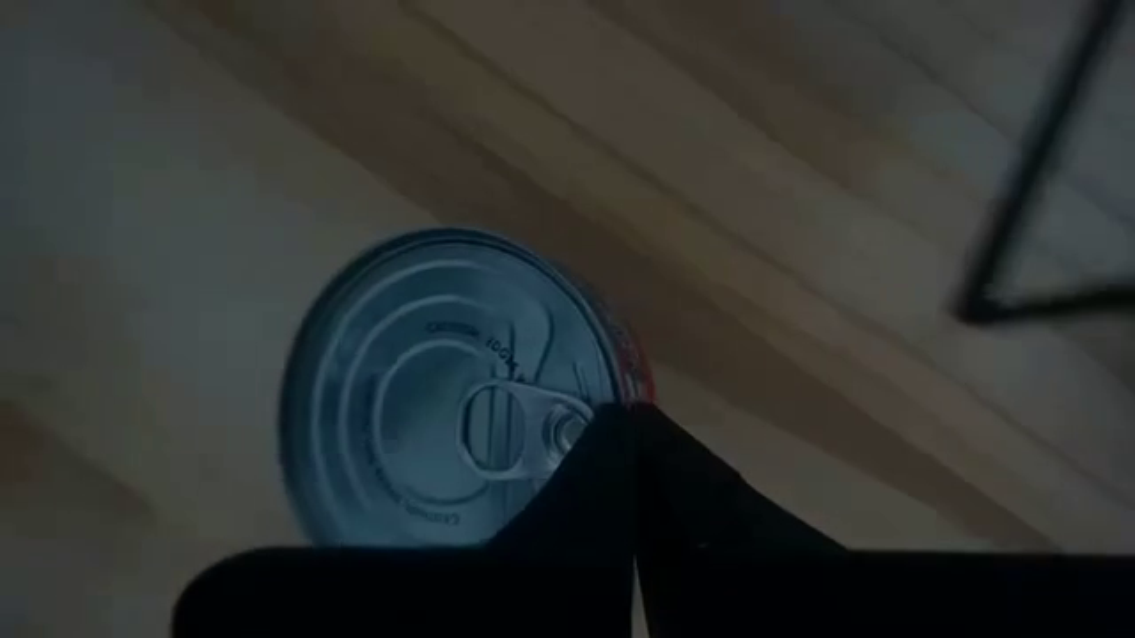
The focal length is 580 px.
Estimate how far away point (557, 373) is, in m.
0.120
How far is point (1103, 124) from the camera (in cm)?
21.3
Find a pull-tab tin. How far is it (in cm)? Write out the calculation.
Pixel: (453, 399)
Endpoints: (301, 524), (549, 268)
Apparent size = sqrt((549 - 301)**2 + (524 - 268)**2) = 356 px
Actual size ~ 8.1 cm
Depth = focal length * actual size / apparent size = 580 * 8.1 / 356 = 13.2 cm
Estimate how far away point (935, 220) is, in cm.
19.9
